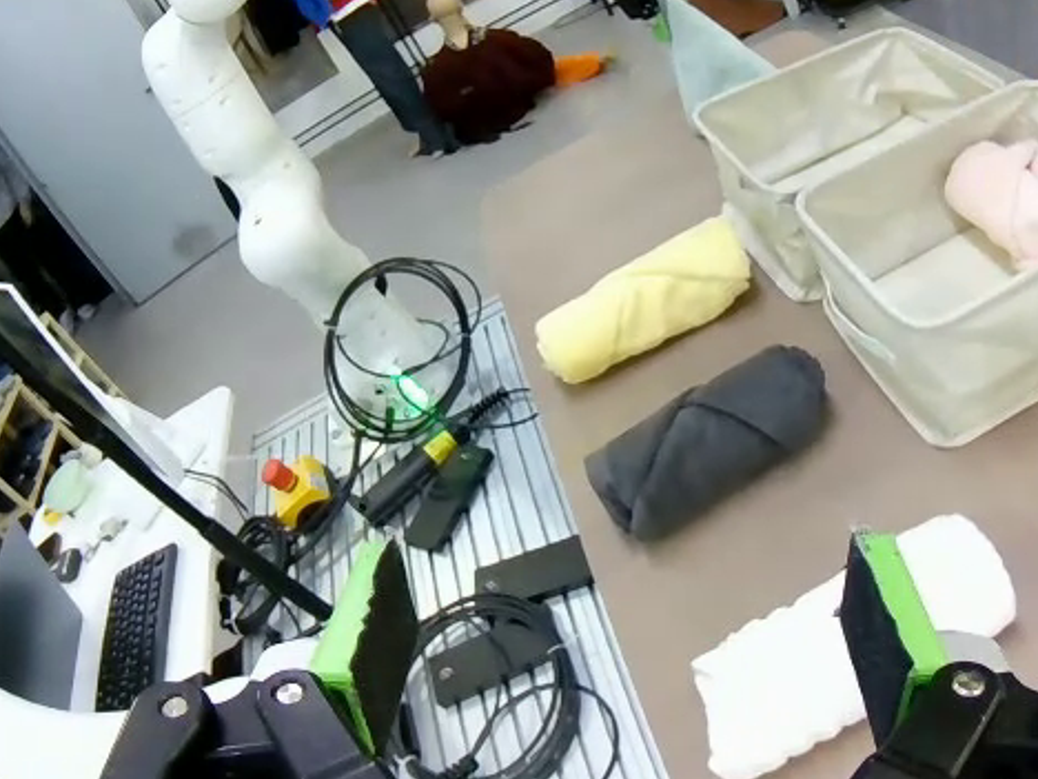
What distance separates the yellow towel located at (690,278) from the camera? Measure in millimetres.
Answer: Depth: 774mm.
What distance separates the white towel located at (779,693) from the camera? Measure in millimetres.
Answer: Depth: 450mm.
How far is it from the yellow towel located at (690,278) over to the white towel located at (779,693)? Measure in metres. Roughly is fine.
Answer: About 0.42m apart.
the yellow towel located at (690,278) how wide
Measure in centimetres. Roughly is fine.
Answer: About 8cm across.
